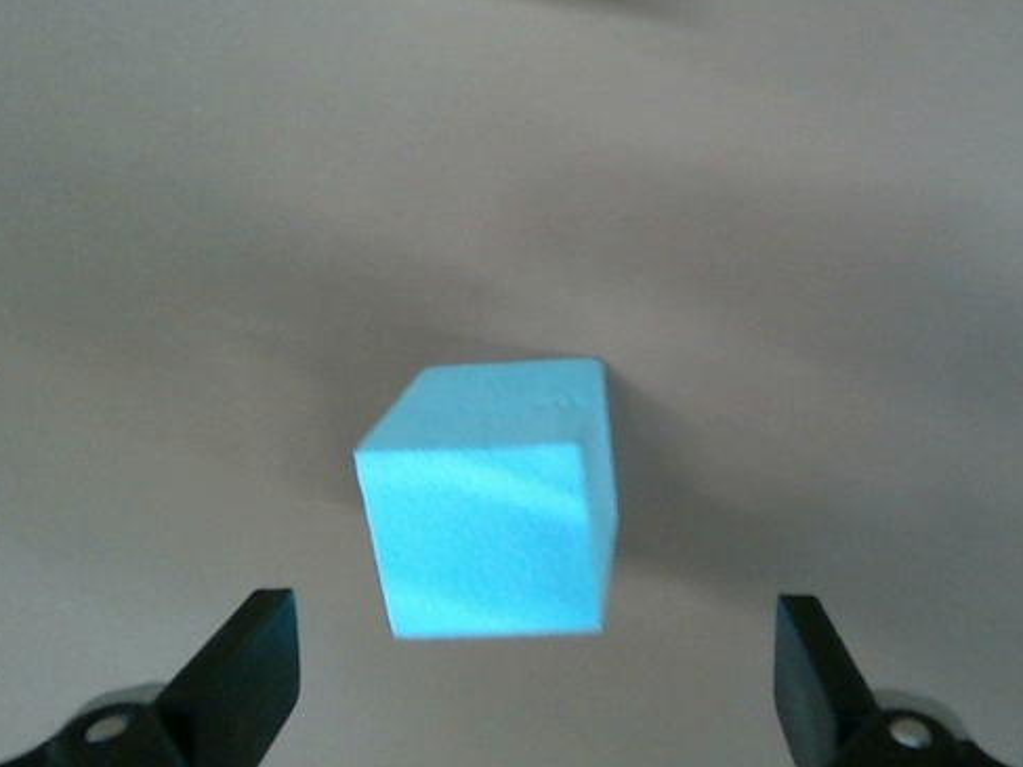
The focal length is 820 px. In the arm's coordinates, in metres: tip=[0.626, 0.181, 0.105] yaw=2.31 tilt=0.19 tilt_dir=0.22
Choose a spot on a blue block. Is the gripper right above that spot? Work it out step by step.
Blue block: at (488, 475)
Going straight down, the gripper lands at: (570, 500)
Gap right in the image ≈ -0.021 m
Gap up in the image ≈ 0.007 m
Image right, in the arm's axes = (cos(yaw), sin(yaw)) = (cos(2.31), sin(2.31)) = (-0.674, 0.739)
Image up, in the arm's axes = (-sin(yaw), cos(yaw)) = (-0.739, -0.674)
Move = gap right × image right + gap up × image up = -0.021 × (-0.674, 0.739) + 0.007 × (-0.739, -0.674) = (0.009, -0.020) m
Goal = tip + move = (0.626, 0.181) + (0.009, -0.020) = (0.635, 0.161) m
Distance to move = √(0.009² + (-0.020)²) = 0.022 m
Lined up (within 0.02 m)? 0.022 ≥ 0.02, so no
